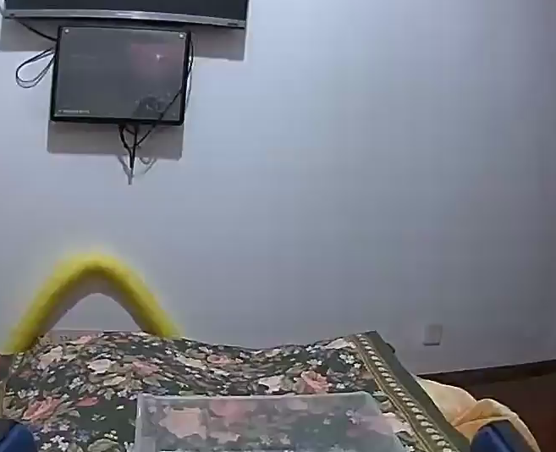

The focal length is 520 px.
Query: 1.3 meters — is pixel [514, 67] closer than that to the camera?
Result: No.
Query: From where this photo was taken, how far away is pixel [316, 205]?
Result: 1.75 meters.
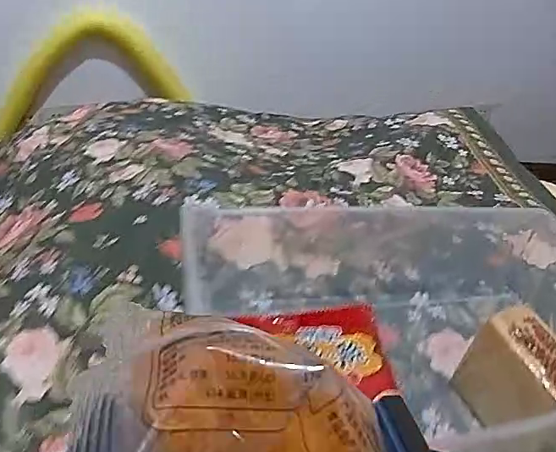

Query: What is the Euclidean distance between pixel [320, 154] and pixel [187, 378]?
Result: 0.56 meters.
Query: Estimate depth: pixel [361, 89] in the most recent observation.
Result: 1.56 meters.
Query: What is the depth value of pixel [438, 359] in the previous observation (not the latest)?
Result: 2.04 meters.
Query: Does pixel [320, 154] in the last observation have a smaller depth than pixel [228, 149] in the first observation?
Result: Yes.
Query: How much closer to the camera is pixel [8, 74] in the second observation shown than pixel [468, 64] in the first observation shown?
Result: 0.62 meters.
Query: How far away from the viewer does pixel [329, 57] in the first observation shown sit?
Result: 1.67 meters.
